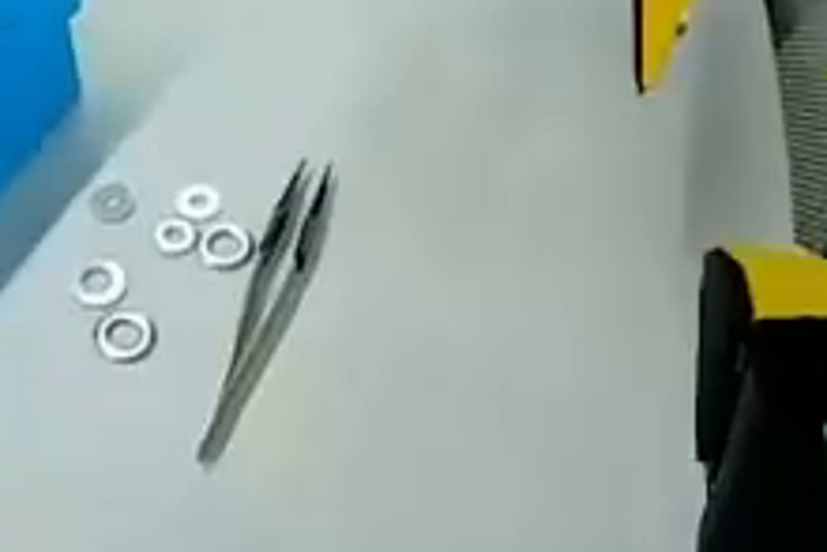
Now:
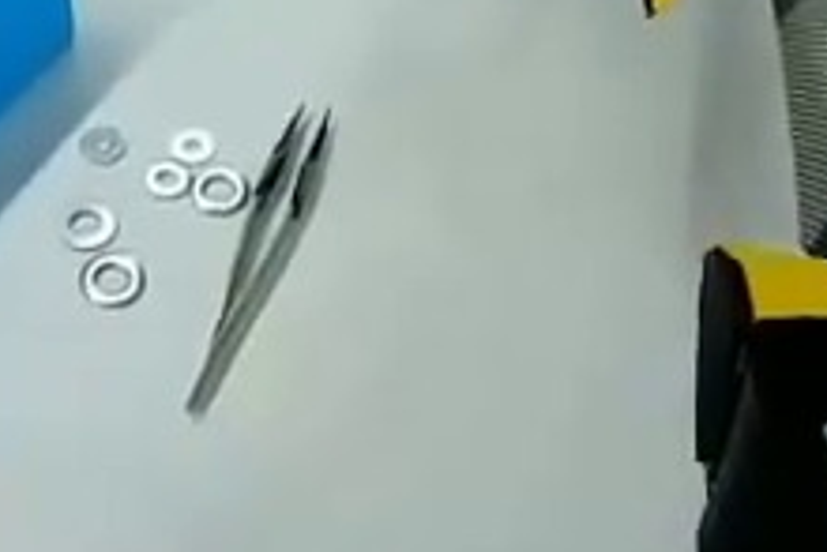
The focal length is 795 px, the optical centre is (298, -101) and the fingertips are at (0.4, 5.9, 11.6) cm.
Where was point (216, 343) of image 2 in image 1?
[226, 394]
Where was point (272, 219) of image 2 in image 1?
[276, 274]
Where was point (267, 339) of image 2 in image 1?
[275, 389]
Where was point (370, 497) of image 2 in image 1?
[376, 535]
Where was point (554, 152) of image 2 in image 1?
[551, 198]
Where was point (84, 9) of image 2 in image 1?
[90, 69]
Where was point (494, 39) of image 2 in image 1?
[491, 91]
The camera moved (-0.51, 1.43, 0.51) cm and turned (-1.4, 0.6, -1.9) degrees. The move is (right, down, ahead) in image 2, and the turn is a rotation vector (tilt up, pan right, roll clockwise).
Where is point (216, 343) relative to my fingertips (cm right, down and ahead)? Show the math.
Match in image 1: (226, 394)
Lens distortion: too large to triangulate
Depth by eye ≈ 19.7 cm
Right of the camera ≈ -2.3 cm
Down from the camera ≈ 12.5 cm
From the fingertips = (right, down, depth) − fingertips = (-2.3, 12.5, 19.7) − (0.4, 5.9, 11.6) = (-2.7, 6.6, 8.1) cm
Would closing now pinch that exact spot? no
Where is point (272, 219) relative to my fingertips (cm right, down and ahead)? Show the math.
Match in image 1: (276, 274)
Lens distortion: too large to triangulate
Depth by eye ≈ 23.8 cm
Right of the camera ≈ -0.8 cm
Down from the camera ≈ 10.2 cm
From the fingertips = (right, down, depth) − fingertips = (-0.8, 10.2, 23.8) − (0.4, 5.9, 11.6) = (-1.2, 4.3, 12.2) cm
Would closing now pinch that exact spot? no
